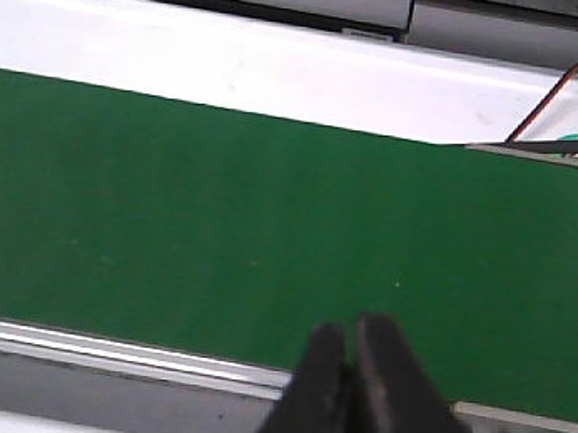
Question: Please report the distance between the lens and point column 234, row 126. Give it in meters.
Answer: 0.419 m

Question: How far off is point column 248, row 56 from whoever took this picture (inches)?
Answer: 22.5 in

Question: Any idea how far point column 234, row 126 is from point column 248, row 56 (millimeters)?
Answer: 166 mm

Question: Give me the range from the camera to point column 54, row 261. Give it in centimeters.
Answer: 35.4 cm

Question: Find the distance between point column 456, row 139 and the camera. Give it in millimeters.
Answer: 525 mm

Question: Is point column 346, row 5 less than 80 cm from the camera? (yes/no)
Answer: yes

